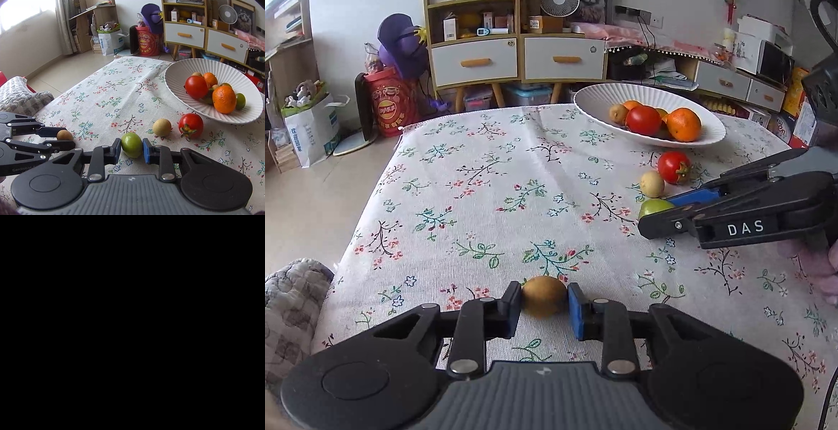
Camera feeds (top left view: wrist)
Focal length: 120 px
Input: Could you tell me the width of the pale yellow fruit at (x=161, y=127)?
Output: Around 0.027 m.
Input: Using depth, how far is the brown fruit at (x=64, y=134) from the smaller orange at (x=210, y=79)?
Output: Around 0.280 m.
